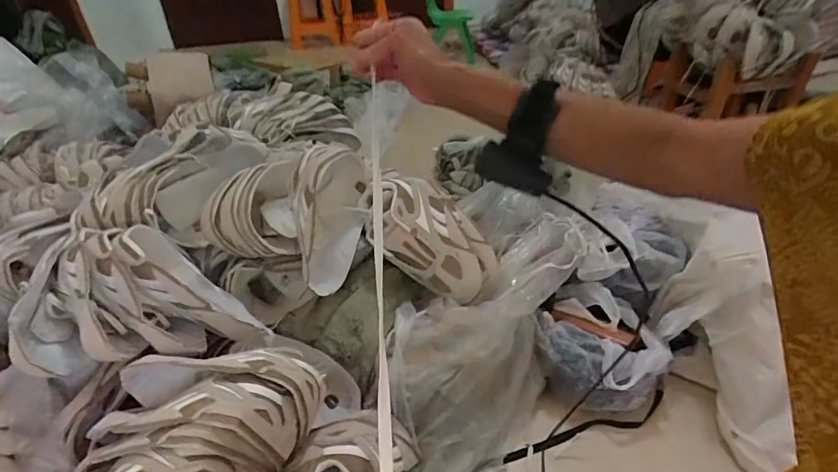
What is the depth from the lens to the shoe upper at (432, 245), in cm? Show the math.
Edge pixels: (382, 189), (497, 264)
Physical size across the line of sight ~ 26.6 cm
Apparent size = sqrt((497 - 382)**2 + (264 - 189)**2) = 137 px
Focal length ~ 460 px
Distance = focal length * physical size / apparent size = 460 * 26.6 / 137 = 89.3 cm
